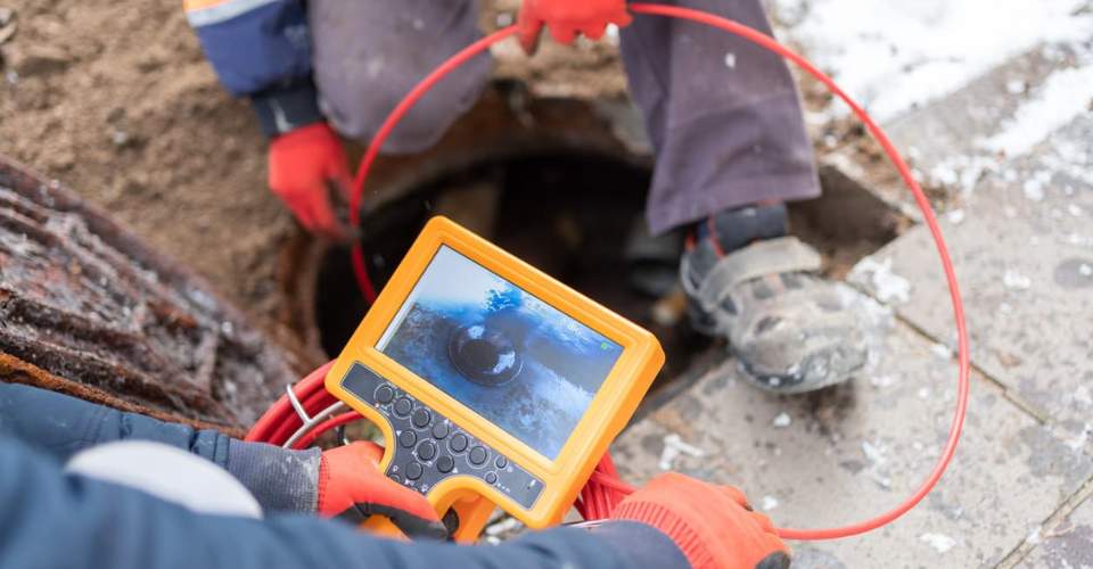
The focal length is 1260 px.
[request] Who's farther from the camera here, the work boot or the inspection camera monitor?
(a) the inspection camera monitor (b) the work boot
[reply] b
[request] What depth would a depth sensor at the camera report for the orange work glove @ [371, 492]?
(a) 91.7 cm (b) 52.9 cm
[reply] a
[request] checking depth order, the orange plastic housing or the point at [169, 3] nearer the camera?
(a) the point at [169, 3] (b) the orange plastic housing
[reply] b
[request] What is the distance between the work boot @ [773, 302] and the orange plastic housing @ [476, 425], measured point to point?
(a) 15.0 cm (b) 23.0 cm (c) 35.2 cm
[reply] c
[request] depth of the point at [1067, 322]
(a) 71.1 cm (b) 118.6 cm (c) 330.6 cm (d) 198.0 cm
[reply] b
[request] Which would the camera see as farther away: the point at [450, 369] or the point at [159, 67]?
(a) the point at [159, 67] (b) the point at [450, 369]
[reply] a
